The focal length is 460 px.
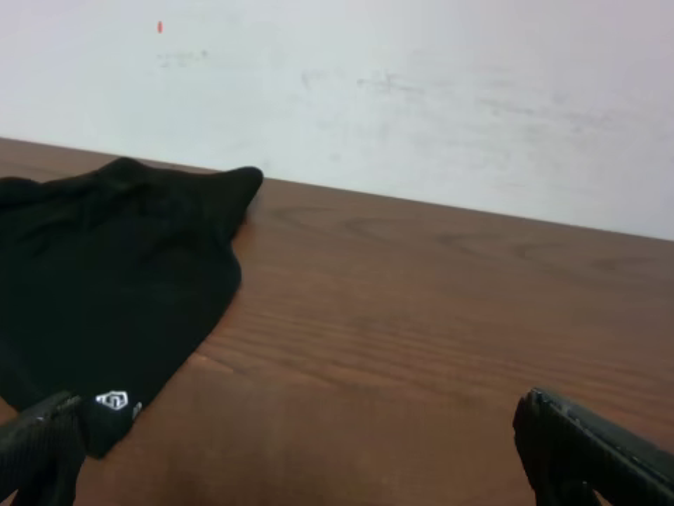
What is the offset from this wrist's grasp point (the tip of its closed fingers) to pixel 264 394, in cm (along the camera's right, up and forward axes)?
(-4.1, -6.2, 21.1)

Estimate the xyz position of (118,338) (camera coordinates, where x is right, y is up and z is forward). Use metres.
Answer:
(-0.154, -0.060, 0.310)

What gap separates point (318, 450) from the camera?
278mm

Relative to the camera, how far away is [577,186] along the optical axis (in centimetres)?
63.2

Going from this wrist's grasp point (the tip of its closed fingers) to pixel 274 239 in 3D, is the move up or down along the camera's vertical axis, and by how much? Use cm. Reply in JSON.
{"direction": "up", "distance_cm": 4.8}

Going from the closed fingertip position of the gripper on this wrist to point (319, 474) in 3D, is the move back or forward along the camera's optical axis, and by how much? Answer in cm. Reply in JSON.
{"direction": "forward", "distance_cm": 17.0}

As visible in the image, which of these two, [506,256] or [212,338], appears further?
[506,256]

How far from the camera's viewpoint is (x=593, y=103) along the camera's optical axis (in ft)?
1.885

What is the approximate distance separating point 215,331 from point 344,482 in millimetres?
148

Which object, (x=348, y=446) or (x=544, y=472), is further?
(x=348, y=446)

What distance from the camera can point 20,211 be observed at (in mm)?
410

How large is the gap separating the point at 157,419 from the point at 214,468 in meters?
0.049

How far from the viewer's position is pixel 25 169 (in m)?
0.515

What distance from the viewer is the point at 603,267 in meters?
0.565

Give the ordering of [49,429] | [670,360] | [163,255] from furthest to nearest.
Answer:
[670,360] → [163,255] → [49,429]

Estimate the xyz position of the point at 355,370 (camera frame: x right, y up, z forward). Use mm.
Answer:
(13, -87, 342)

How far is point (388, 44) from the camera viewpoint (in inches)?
21.02

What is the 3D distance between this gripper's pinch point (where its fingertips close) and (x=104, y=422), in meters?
0.212

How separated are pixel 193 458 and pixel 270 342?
0.110 metres

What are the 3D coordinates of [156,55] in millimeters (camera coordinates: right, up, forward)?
(-217, 237, 532)

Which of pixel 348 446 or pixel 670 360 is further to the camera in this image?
pixel 670 360

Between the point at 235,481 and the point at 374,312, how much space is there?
194 millimetres

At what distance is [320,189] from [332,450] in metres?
0.394

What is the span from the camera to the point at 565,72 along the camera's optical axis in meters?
0.555

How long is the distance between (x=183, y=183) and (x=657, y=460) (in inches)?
20.46

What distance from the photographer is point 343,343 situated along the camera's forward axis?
364mm

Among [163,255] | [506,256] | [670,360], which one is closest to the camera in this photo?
[163,255]
